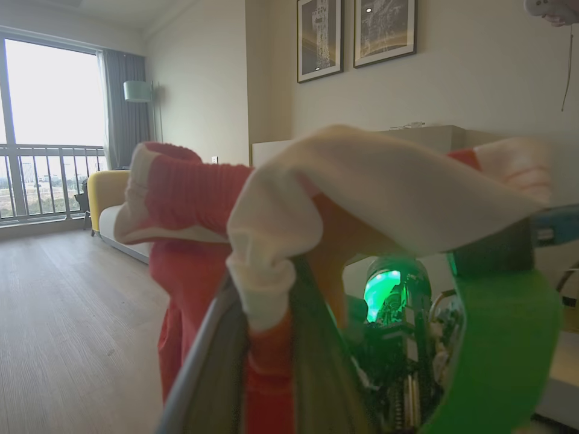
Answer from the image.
est. distance the yellow armchair @ <104, 186> to the floor lamp @ <137, 91>: 4 ft.
Euclidean the point at <575, 129>–the point at <0, 108>: 14 ft.
the yellow armchair @ <104, 186> depth estimate: 8 ft.
